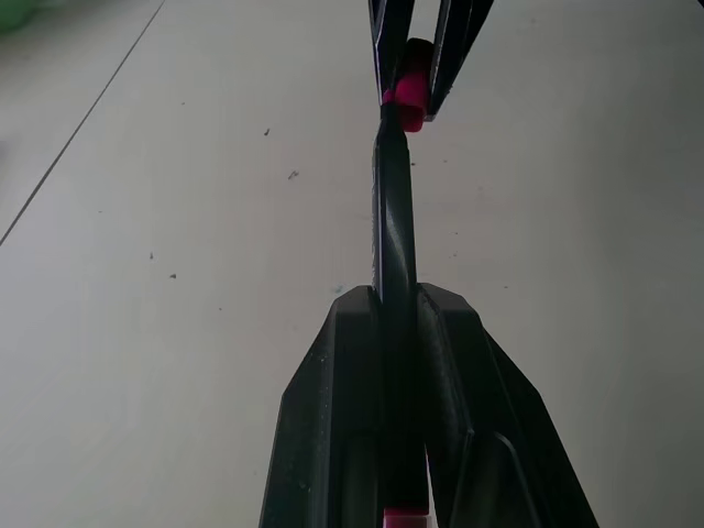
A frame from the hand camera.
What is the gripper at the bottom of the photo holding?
A dark, pen-like marker
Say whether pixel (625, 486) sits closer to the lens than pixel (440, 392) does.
No.
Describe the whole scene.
A black gripper reaches up from the bottom of the view, holding a dark marker upright in the frame. At the top, a second pair of dark jaws holds a pinkish-red cap near the marker's end. Behind them is a pale surface with a few small dark specks and a thin dark line at the left.
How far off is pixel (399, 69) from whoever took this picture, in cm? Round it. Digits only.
12
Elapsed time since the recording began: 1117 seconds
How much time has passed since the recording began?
1117 seconds have passed since the recording began.
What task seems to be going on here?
Capping or uncapping a marker
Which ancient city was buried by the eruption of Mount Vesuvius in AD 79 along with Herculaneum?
Pompeii
